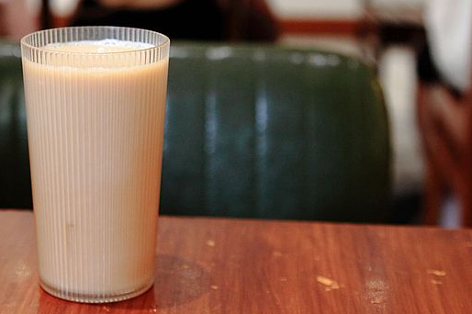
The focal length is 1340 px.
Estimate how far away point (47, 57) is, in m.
0.775
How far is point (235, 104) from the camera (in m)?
1.121
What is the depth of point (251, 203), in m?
1.138
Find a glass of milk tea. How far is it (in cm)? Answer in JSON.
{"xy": [95, 156], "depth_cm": 78.4}
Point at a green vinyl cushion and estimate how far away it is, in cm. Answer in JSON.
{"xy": [207, 134], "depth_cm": 112.6}
